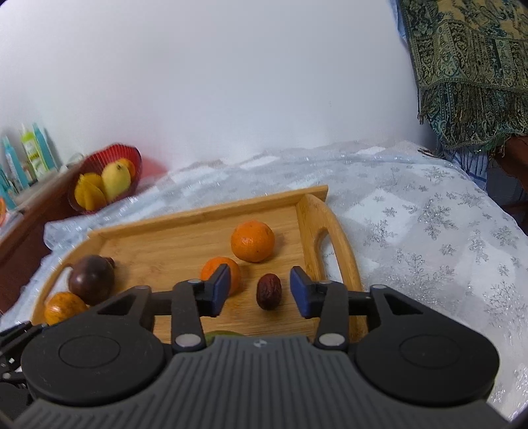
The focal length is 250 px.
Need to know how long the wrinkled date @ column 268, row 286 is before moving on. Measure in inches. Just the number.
1.2
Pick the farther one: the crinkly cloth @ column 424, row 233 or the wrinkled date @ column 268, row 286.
crinkly cloth
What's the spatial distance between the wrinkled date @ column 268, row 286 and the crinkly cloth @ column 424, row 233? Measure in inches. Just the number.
7.1
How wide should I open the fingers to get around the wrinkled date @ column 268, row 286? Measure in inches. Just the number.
0.8
